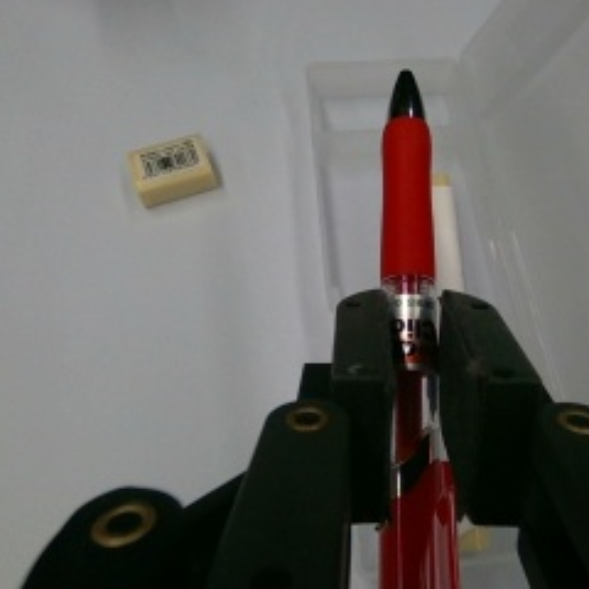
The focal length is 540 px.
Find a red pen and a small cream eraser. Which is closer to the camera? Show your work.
Red pen: pixel (418, 533), depth ≈ 8.1 cm
Small cream eraser: pixel (173, 168), depth ≈ 22.3 cm
Compare the depths: 8.1 < 22.3
Answer: red pen
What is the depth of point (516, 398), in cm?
6.8
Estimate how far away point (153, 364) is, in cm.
19.9
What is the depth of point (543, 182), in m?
0.201
